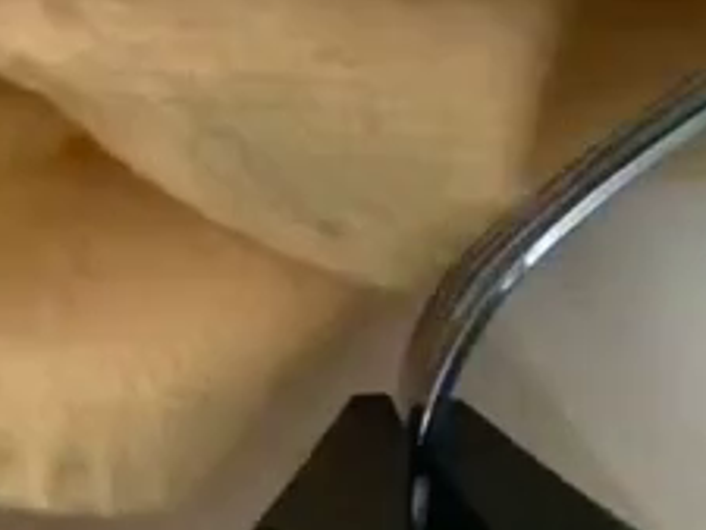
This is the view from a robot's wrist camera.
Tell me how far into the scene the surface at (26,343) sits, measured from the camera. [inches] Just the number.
4.1

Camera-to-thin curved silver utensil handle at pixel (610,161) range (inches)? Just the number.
4.9

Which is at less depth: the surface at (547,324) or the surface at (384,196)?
surface at (384,196)

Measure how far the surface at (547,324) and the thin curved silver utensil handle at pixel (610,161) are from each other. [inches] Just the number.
1.1

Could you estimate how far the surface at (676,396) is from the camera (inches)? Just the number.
5.5

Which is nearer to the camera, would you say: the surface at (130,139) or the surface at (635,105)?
surface at (130,139)

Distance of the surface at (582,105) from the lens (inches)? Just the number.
4.8

